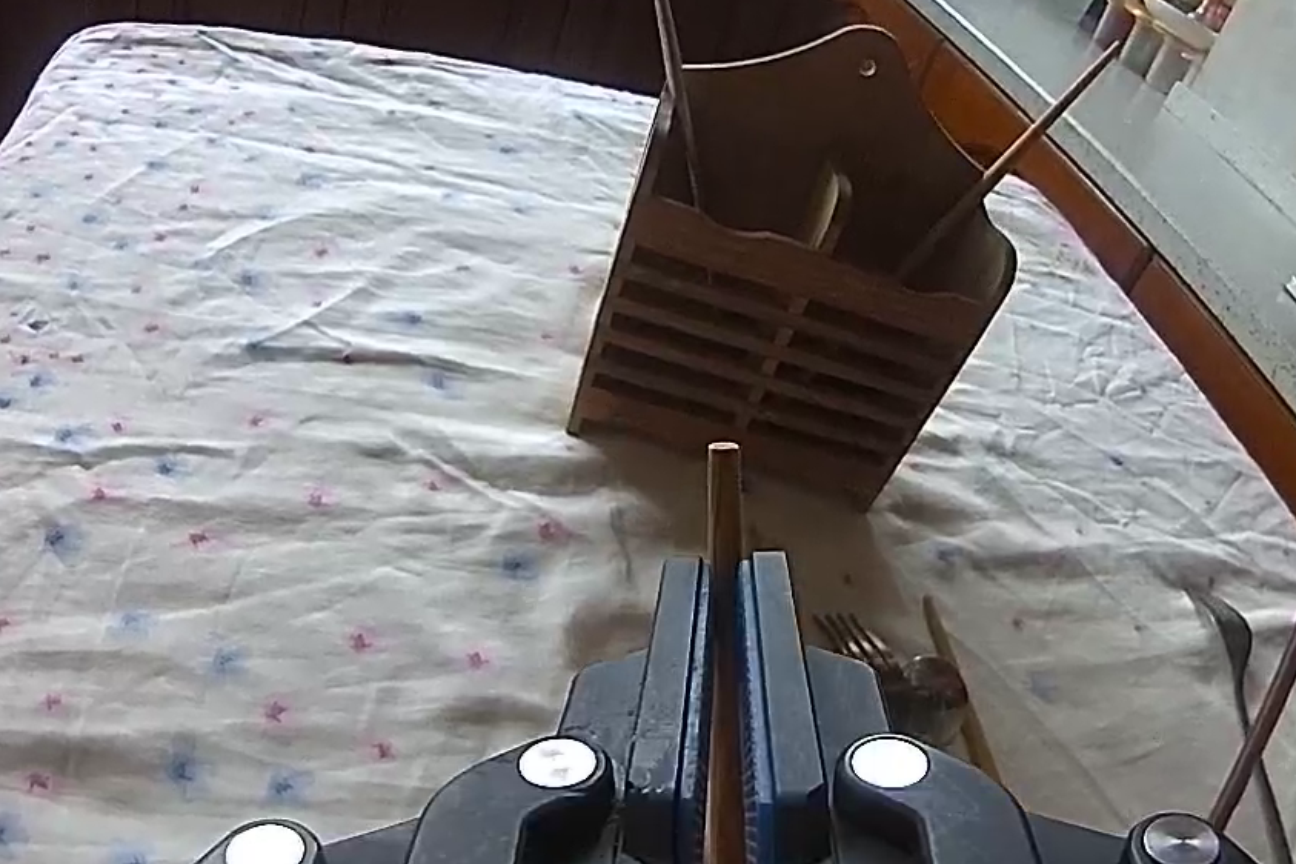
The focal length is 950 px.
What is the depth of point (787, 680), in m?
0.099
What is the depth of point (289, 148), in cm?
48.9
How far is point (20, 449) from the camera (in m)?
0.280
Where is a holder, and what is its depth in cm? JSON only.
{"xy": [792, 315], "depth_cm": 36.0}
